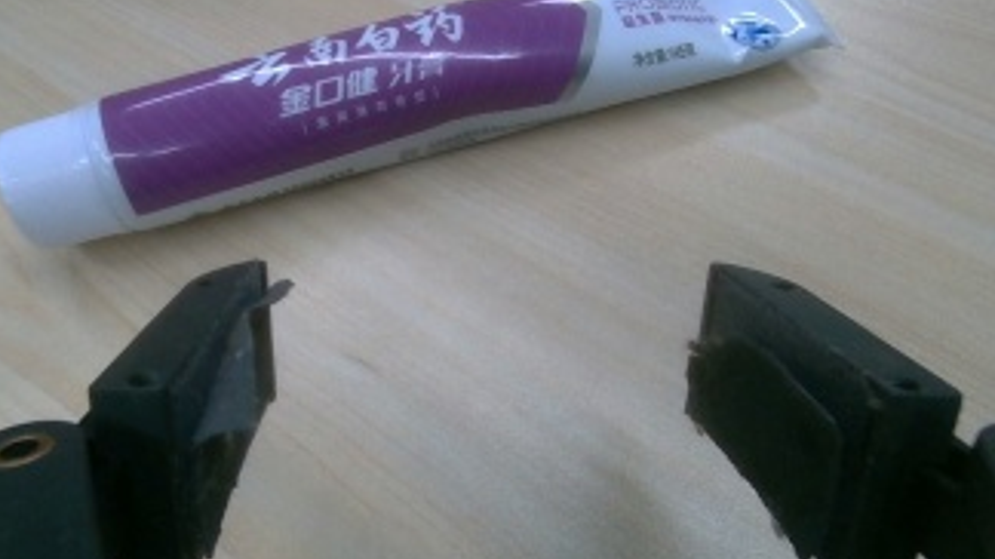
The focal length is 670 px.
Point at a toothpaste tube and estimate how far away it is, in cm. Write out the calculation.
Location: (403, 87)
Endpoints: (391, 21), (426, 155)
Span in the image = sqrt((426 - 391)**2 + (155 - 21)**2) = 138 px
Real span ~ 3.1 cm
Depth = focal length * real span / span in the image = 670 * 3.1 / 138 = 15.1 cm
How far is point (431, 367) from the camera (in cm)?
13.9
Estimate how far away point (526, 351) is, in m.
0.140
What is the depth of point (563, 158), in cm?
16.5
